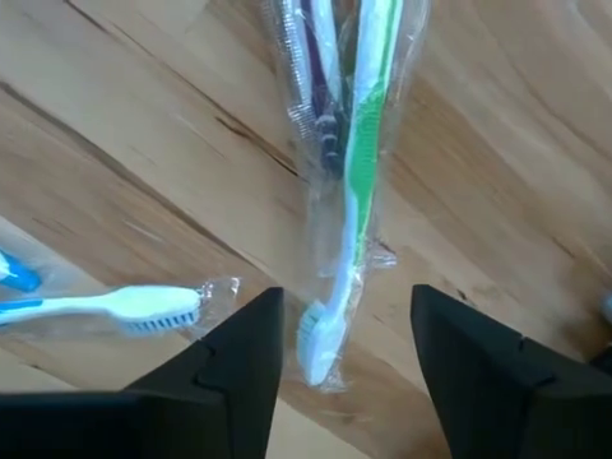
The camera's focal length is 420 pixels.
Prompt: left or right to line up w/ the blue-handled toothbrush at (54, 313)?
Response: Left.

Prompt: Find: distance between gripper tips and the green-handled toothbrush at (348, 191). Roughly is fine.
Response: ~4 cm.

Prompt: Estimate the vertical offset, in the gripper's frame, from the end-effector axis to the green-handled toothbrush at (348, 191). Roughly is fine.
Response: 2 cm up.

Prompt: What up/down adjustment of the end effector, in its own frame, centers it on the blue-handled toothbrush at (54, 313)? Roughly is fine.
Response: 3 cm down.

